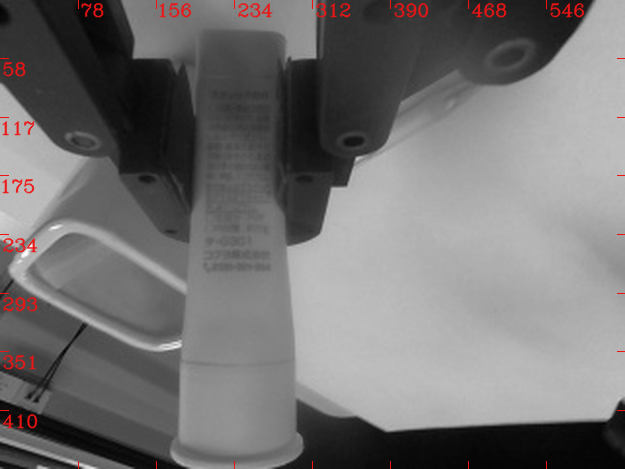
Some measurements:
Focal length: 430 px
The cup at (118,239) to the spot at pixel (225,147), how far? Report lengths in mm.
70
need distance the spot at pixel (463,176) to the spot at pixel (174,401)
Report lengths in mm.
1481
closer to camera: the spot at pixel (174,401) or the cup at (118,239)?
cup at (118,239)
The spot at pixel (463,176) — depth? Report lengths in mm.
230
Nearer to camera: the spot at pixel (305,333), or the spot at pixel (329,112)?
spot at pixel (329,112)
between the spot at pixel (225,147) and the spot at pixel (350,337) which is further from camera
spot at pixel (350,337)
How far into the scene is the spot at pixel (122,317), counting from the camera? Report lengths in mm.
201
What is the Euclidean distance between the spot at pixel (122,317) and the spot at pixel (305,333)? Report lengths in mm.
228
